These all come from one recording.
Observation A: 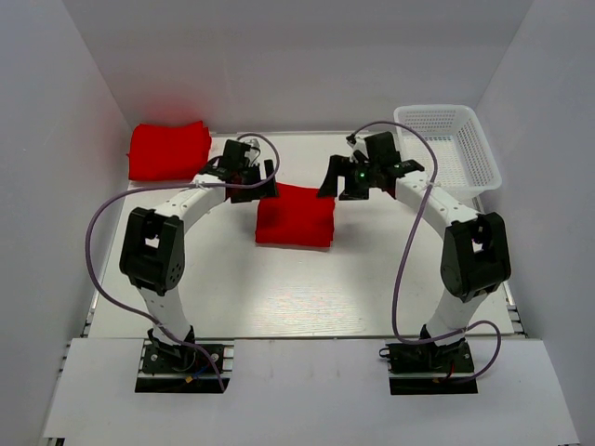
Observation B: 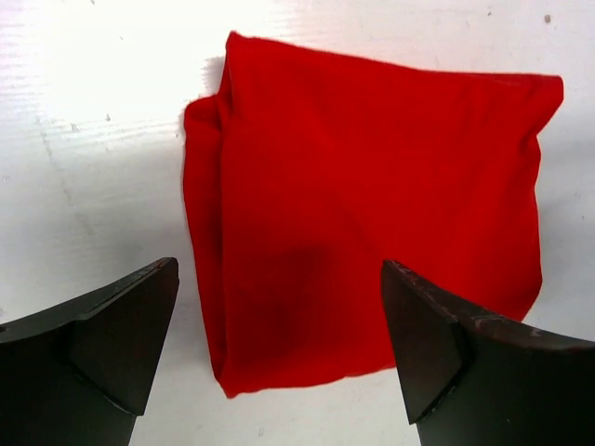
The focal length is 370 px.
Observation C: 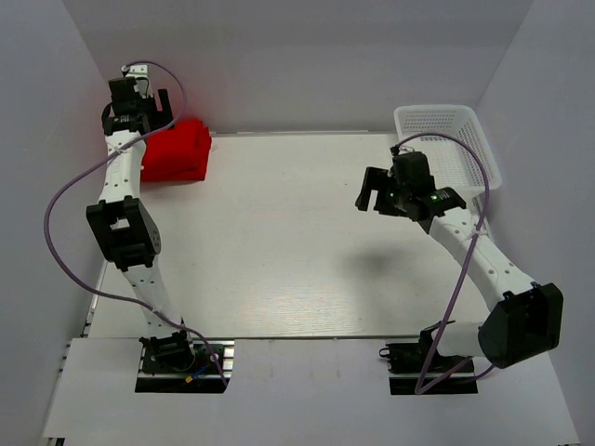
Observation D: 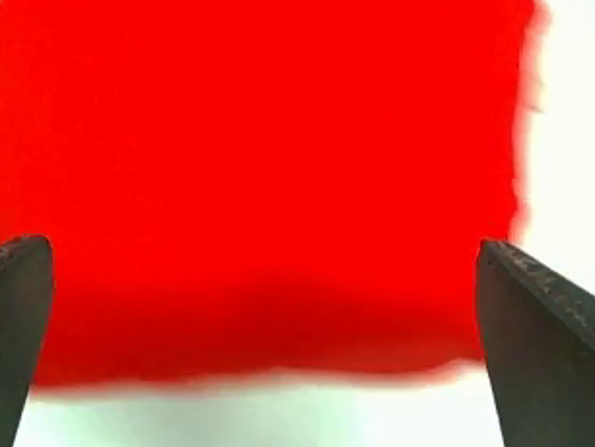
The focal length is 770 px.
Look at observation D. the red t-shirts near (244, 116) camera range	13.0 in
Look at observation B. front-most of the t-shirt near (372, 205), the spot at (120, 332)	the spot at (120, 332)
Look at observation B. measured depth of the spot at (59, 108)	7.1 in
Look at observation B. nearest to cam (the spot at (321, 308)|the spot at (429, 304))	the spot at (429, 304)
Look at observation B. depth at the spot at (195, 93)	7.9 in
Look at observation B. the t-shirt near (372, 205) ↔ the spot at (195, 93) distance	4.8 in
